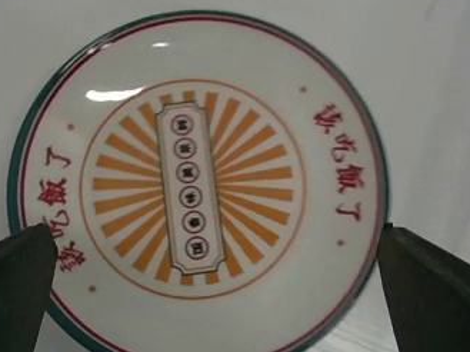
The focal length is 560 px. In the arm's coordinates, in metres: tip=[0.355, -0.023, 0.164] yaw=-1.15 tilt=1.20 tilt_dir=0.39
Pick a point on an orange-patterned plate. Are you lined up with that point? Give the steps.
Orange-patterned plate: pixel (197, 192)
Where the gripper would land if lowered straight down: (201, 300)
Error right in the image: about -0.003 m
Error up in the image: about 0.058 m
Image right, in the arm's axes = (cos(yaw), sin(yaw)) = (cos(-1.15), sin(-1.15)) = (0.408, -0.913)
Image up, in the arm's axes = (-sin(yaw), cos(yaw)) = (0.913, 0.408)
Move = error right * image right + error up * image up = -0.003 * (0.408, -0.913) + 0.058 * (0.913, 0.408) = (0.052, 0.026) m
Goal = tip + move = (0.355, -0.023) + (0.052, 0.026) = (0.407, 0.003) m
Distance to move = sqrt(0.052^2 + 0.026^2) = 0.058 m
Lined up (within 0.02 m)? 0.058 >= 0.02, so no
